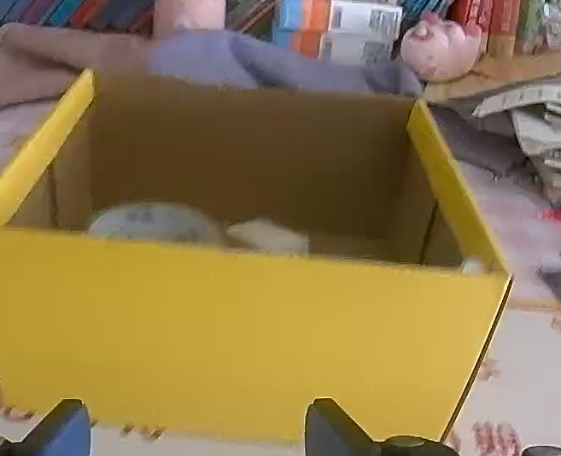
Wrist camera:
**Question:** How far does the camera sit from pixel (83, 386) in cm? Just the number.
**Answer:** 29.6

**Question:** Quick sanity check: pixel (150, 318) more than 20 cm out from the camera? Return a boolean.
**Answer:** True

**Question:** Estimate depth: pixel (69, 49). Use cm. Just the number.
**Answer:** 65.7

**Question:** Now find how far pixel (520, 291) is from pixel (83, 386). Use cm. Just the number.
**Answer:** 32.6

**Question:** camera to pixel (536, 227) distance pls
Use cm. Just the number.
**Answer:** 55.0

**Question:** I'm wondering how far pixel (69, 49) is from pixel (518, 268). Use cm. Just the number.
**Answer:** 50.8

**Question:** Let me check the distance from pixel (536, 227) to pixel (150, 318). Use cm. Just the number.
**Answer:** 40.6

